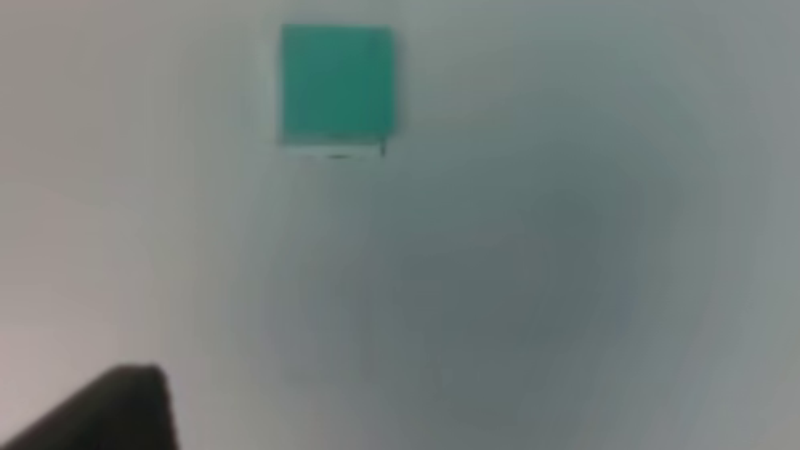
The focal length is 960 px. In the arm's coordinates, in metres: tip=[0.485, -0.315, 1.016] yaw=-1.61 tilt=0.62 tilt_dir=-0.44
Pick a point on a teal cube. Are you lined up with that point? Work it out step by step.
Teal cube: pixel (335, 85)
Spot straight below the gripper: (334, 352)
Offset right in the picture ≈ -0.006 m
Offset up in the picture ≈ 0.097 m
Picture right, in the arm's axes = (cos(yaw), sin(yaw)) = (cos(-1.61), sin(-1.61)) = (-0.039, -0.999)
Picture up, in the arm's axes = (-sin(yaw), cos(yaw)) = (0.999, -0.039)
Move = offset right × picture right + offset up × picture up = -0.006 × (-0.039, -0.999) + 0.097 × (0.999, -0.039) = (0.097, 0.002) m
New position = tip + move = (0.485, -0.315) + (0.097, 0.002) = (0.582, -0.313) m
Distance to move = √(0.097² + 0.002²) = 0.097 m
Lined up (within 0.02 m)? 0.097 ≥ 0.02, so no
